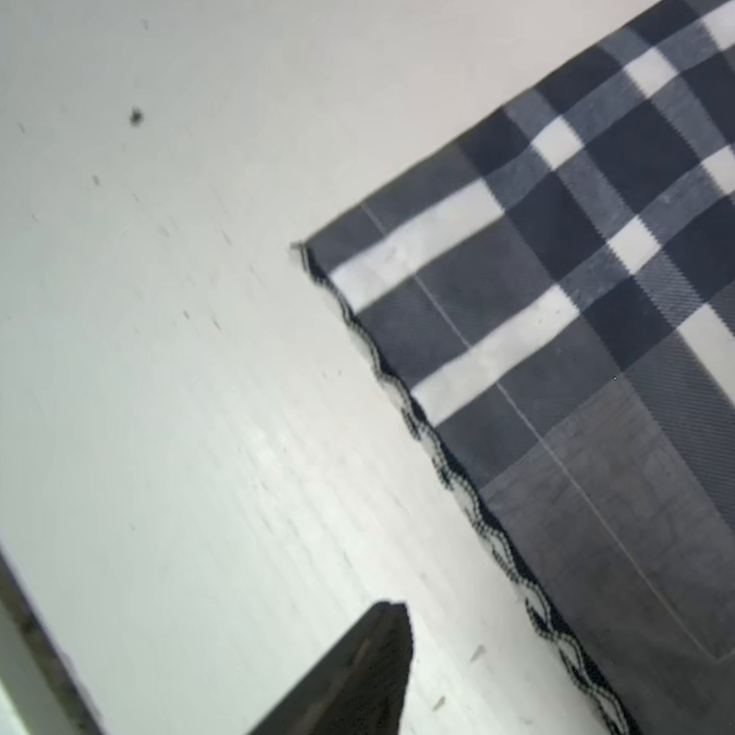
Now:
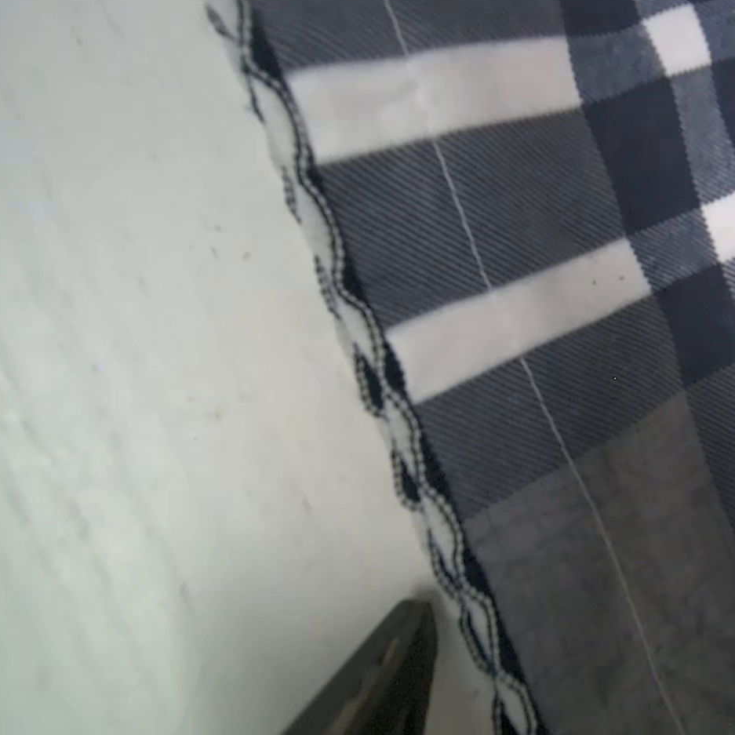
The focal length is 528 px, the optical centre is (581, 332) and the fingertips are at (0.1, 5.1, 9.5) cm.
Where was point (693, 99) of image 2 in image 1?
[577, 175]
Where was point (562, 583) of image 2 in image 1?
[551, 517]
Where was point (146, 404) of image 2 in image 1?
[310, 462]
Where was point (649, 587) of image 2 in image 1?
[620, 512]
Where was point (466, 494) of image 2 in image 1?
[477, 473]
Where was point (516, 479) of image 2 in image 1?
[508, 458]
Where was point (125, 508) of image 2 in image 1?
[311, 517]
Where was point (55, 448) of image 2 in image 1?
[277, 493]
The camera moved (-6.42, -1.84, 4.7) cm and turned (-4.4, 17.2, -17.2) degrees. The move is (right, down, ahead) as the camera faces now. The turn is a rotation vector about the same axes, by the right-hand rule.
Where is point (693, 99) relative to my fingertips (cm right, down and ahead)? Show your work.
Match in image 1: (577, 175)
Lens distortion: small
With the camera's turn undone = (577, 175) rotated by (4.4, -17.2, 17.2) degrees = (471, 105)
Parallax in x = 471 - 693 = -222 px
Pixels from centre = 471 - 581 = -110 px
Depth = (focal length · move right - pixels from centre · move ahead) / parallax = (528 · (-6.42) - (-110) · 4.7) / (-222) = (-3389.76 - (-517)) / (-222) = -2872.76 / (-222) = 12.9 cm
Right of the camera ≈ 2.7 cm
Down from the camera ≈ -5.3 cm
Offset = (right, down, depth) - fingertips = (2.7, -5.3, 12.9) - (0.1, 5.1, 9.5) = (2.6, -10.4, 3.4) cm
Between the fingers? no
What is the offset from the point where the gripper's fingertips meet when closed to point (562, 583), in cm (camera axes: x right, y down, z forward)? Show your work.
Match in image 1: (551, 517)
Lens distortion: small
With the camera's turn undone = (551, 517) rotated by (4.4, -17.2, 17.2) degrees = (337, 443)
Parallax in x = 337 - 562 = -225 px
Pixels from centre = 337 - 581 = -244 px
Depth = (focal length · move right - pixels from centre · move ahead) / parallax = (528 · (-6.42) - (-244) · 4.7) / (-225) = (-3389.76 - (-1146.8)) / (-225) = -2242.96 / (-225) = 10.0 cm
Right of the camera ≈ -0.4 cm
Down from the camera ≈ 4.4 cm
Offset = (right, down, depth) - fingertips = (-0.4, 4.4, 10.0) - (0.1, 5.1, 9.5) = (-0.5, -0.7, 0.5) cm
Between the fingers? maybe
